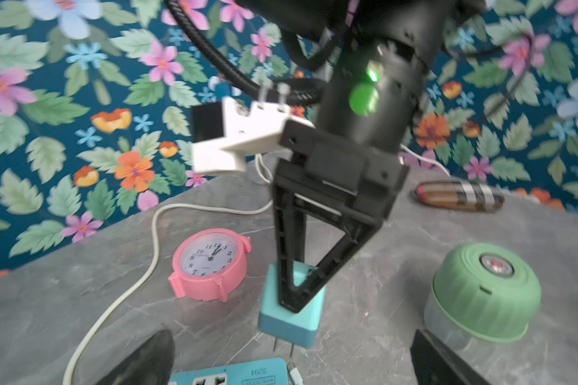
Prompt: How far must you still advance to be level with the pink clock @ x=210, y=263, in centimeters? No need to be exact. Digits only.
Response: 22

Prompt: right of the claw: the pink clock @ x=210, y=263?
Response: No.

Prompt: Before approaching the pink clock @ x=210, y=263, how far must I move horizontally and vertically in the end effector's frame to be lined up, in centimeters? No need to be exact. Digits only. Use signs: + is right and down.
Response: -13, 15

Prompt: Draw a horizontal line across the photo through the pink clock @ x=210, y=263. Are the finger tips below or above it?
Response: Below.

